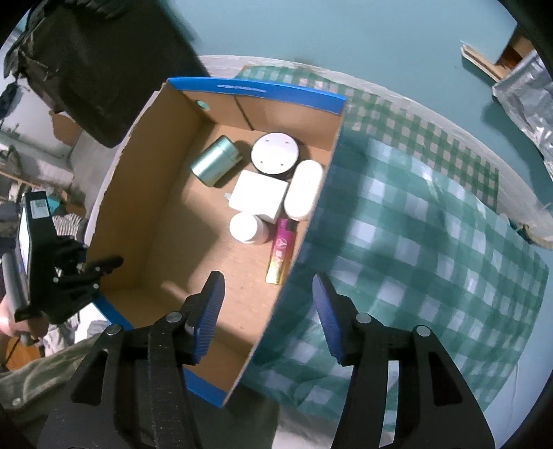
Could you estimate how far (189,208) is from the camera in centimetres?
29.3

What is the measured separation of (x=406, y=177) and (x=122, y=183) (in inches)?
14.46

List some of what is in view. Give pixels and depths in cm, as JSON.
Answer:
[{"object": "lighter", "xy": [282, 250], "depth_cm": 24.8}, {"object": "white pill bottle", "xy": [247, 228], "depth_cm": 21.1}, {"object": "green-and-white checked cloth", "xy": [415, 242], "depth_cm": 22.5}]

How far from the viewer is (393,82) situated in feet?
1.621

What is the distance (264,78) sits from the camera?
2.253 feet

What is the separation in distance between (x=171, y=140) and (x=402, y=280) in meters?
0.365

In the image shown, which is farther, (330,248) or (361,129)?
(361,129)

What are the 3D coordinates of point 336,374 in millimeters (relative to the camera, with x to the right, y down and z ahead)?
(89, 199, 218)

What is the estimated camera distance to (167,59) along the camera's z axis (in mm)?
626

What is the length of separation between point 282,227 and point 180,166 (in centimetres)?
18.9

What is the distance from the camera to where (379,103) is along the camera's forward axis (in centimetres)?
56.8

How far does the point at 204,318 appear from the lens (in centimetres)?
7.9

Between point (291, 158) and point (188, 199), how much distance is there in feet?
0.522

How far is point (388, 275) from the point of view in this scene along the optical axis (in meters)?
0.228

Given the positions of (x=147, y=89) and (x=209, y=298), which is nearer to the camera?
(x=209, y=298)

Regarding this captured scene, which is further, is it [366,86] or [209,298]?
[366,86]

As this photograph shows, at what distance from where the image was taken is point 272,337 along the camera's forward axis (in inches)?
9.62

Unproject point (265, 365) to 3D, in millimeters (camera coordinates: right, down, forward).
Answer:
(-3, 189, 239)
